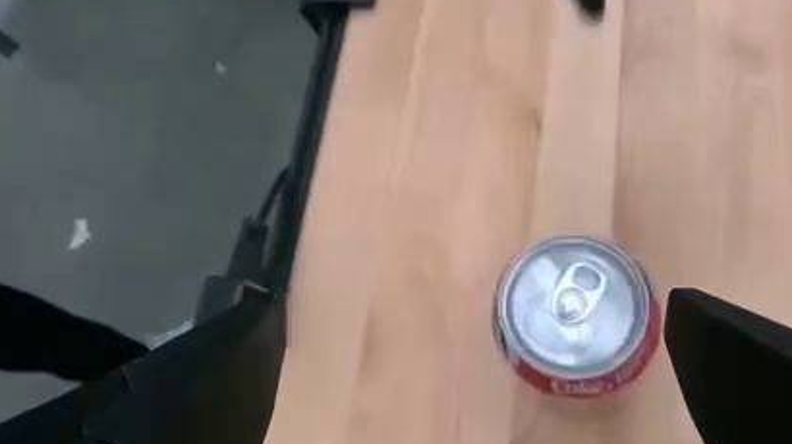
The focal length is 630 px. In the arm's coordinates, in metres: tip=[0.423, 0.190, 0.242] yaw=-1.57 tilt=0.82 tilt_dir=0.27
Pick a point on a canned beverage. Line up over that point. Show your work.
Canned beverage: pixel (576, 313)
Spot straight below the gripper: (573, 427)
Gap right in the picture: about 0.011 m
Gap up in the picture: about 0.030 m
Picture right, in the arm's axes = (cos(yaw), sin(yaw)) = (cos(-1.57), sin(-1.57)) = (0.001, -1.000)
Picture up, in the arm's axes = (-sin(yaw), cos(yaw)) = (1.000, 0.001)
Move = gap right * picture right + gap up * picture up = 0.011 * (0.001, -1.000) + 0.030 * (1.000, 0.001) = (0.030, -0.011) m
Target = tip + move = (0.423, 0.190) + (0.030, -0.011) = (0.453, 0.179) m
Length of the move = sqrt(0.030^2 + (-0.011)^2) = 0.032 m
Already lined up (within 0.02 m)? 0.032 >= 0.02, so no
